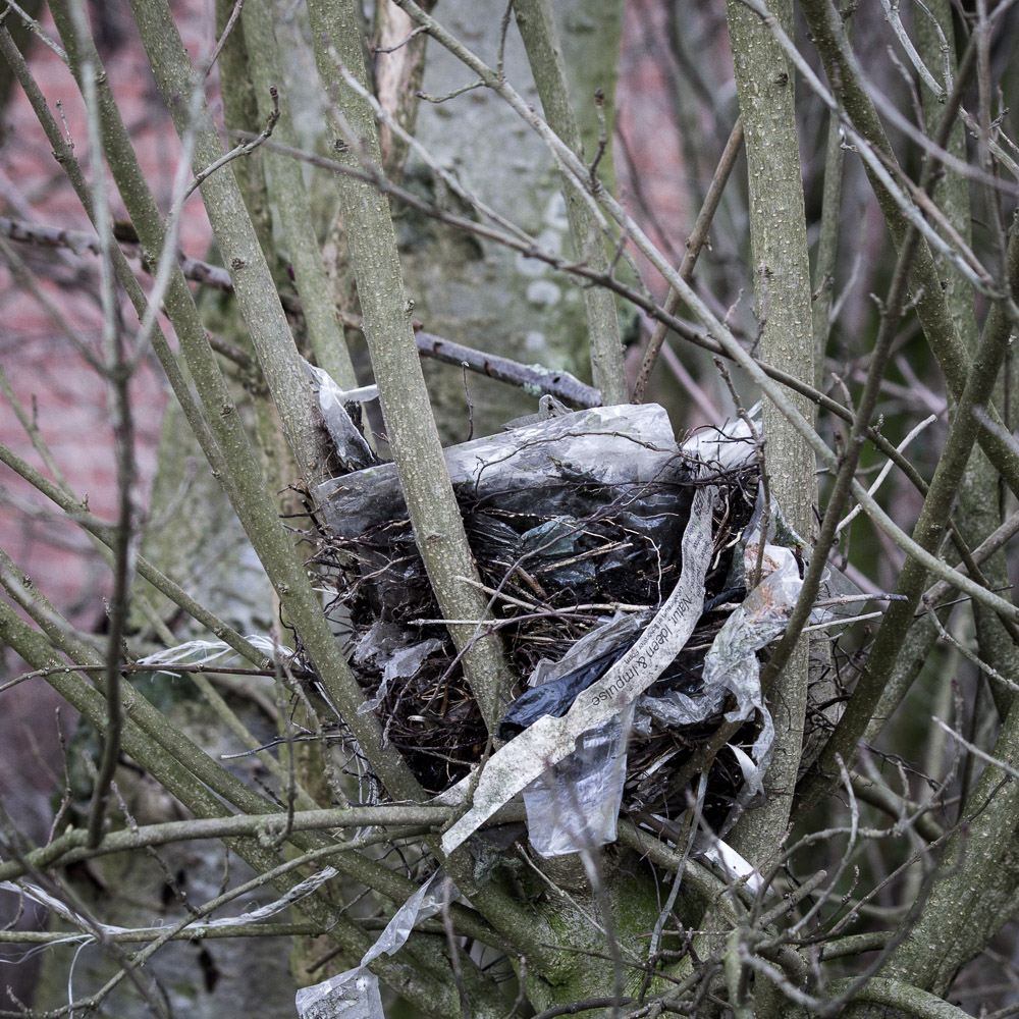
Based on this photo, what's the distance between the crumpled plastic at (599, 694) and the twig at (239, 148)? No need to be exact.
approximately 239 millimeters
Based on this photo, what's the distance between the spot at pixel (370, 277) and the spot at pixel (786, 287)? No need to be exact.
approximately 161 millimeters
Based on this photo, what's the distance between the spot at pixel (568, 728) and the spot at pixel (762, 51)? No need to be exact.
approximately 263 millimeters
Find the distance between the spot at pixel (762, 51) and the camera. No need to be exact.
approximately 565 millimeters
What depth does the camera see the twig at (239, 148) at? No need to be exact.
approximately 548 millimeters
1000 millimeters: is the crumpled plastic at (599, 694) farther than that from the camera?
no
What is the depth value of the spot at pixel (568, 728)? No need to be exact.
approximately 548 millimeters
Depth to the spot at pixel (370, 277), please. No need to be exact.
approximately 567 millimeters
